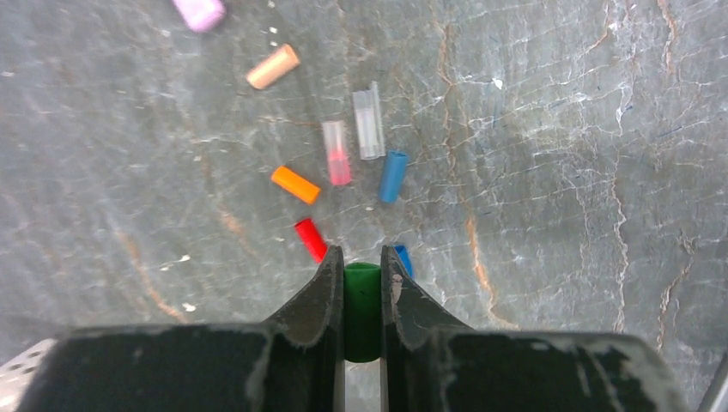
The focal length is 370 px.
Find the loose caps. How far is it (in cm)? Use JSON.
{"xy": [392, 177], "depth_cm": 22.3}
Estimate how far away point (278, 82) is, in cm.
22.6
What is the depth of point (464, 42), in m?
0.198
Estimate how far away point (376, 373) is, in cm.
29.4
